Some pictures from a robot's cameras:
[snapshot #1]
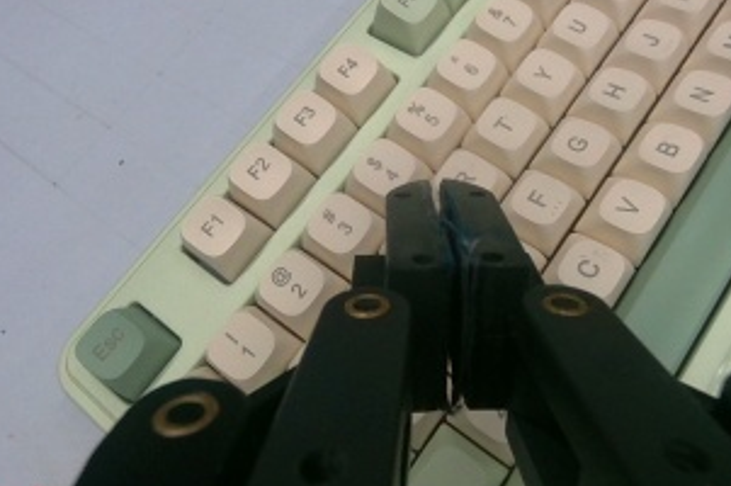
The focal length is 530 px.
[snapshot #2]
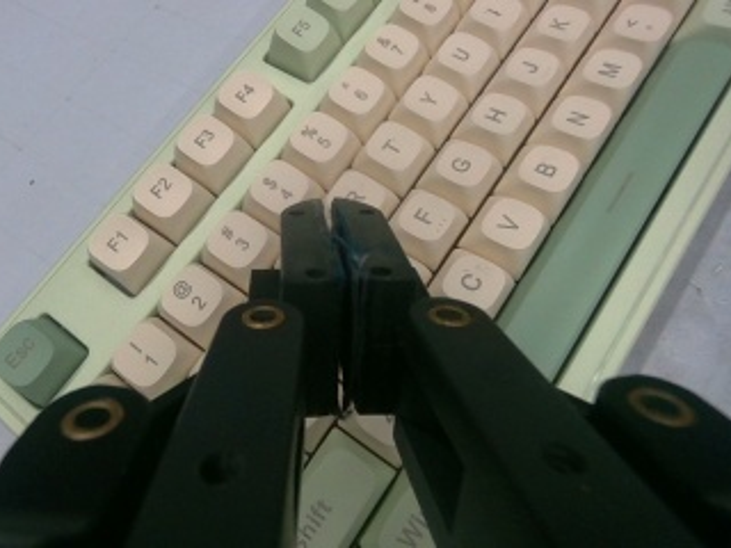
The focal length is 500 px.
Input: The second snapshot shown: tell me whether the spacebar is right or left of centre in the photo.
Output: right
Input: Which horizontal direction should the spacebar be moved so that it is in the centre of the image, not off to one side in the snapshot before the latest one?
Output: left
